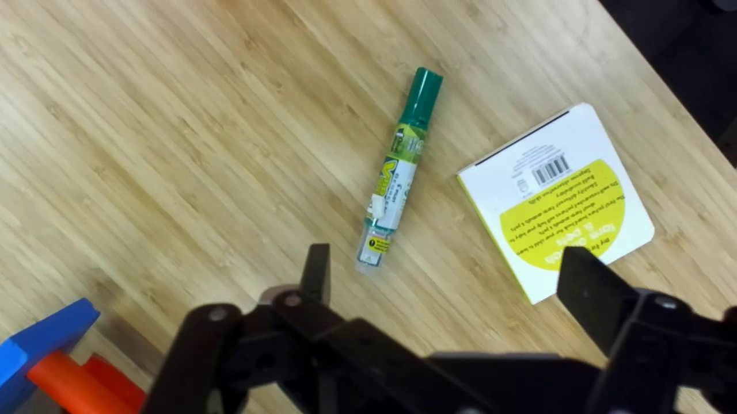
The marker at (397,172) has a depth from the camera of 0.260 meters.
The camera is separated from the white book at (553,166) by 0.265 meters.
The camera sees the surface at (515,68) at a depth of 0.271 meters.
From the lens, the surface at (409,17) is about 0.267 meters away.
